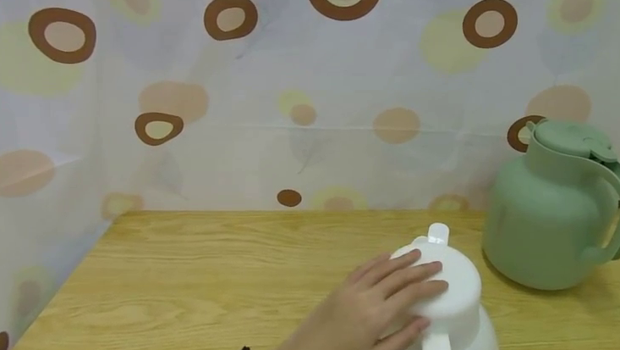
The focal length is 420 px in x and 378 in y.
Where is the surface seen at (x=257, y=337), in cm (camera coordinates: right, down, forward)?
(-6.4, 23.0, 57.9)

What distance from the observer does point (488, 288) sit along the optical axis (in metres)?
0.595

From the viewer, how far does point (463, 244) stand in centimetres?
67.8

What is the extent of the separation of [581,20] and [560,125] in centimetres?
17.2

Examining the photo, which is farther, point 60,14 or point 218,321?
point 218,321

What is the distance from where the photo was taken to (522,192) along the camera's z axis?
523 mm

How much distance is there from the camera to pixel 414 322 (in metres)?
0.347

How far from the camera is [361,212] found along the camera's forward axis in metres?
0.768

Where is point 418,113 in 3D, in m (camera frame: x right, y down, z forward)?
(0.169, -0.107, 0.632)

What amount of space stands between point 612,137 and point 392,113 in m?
0.370

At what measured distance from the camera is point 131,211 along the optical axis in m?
0.816

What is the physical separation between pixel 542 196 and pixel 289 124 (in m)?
0.389

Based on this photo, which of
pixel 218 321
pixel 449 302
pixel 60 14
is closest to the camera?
pixel 449 302

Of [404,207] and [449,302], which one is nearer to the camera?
[449,302]

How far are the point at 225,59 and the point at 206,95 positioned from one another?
7.2 cm

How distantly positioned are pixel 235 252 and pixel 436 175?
357mm

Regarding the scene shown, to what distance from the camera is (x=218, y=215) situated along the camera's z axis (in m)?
0.788

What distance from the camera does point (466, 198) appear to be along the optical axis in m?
0.724

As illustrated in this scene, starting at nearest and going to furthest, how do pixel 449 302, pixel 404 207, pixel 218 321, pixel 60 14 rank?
pixel 449 302 < pixel 60 14 < pixel 218 321 < pixel 404 207

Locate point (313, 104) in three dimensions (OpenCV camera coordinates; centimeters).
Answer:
(0.6, -12.0, 64.6)

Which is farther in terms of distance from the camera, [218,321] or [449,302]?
[218,321]

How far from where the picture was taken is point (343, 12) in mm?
549

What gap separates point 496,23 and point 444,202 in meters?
0.357
